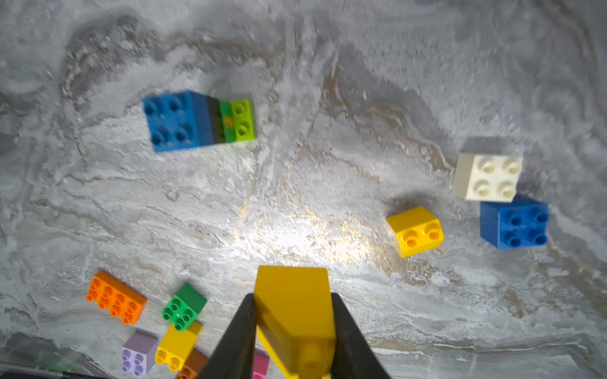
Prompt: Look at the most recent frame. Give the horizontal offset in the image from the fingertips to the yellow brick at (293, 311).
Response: Left: 0.1 cm

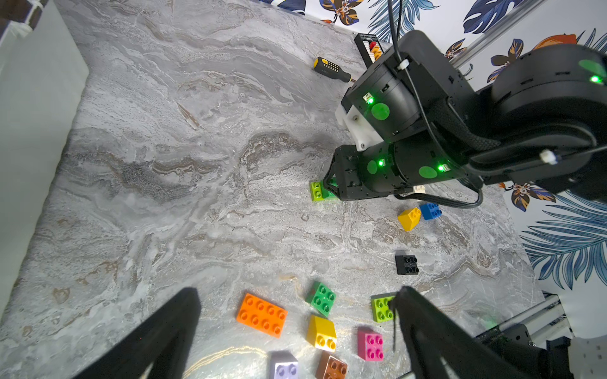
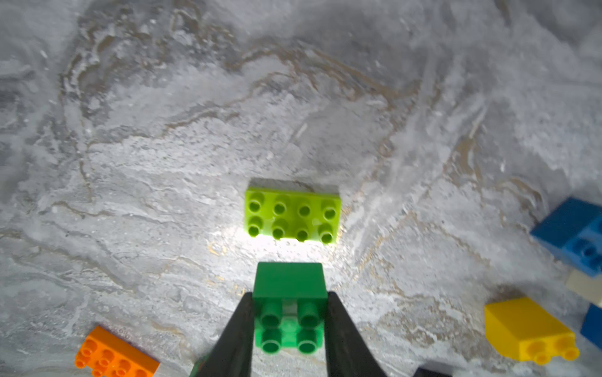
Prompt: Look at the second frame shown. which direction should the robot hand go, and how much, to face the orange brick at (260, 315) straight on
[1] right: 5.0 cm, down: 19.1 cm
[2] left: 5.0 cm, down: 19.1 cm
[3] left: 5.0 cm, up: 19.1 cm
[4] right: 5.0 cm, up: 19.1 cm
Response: [2] left: 5.0 cm, down: 19.1 cm

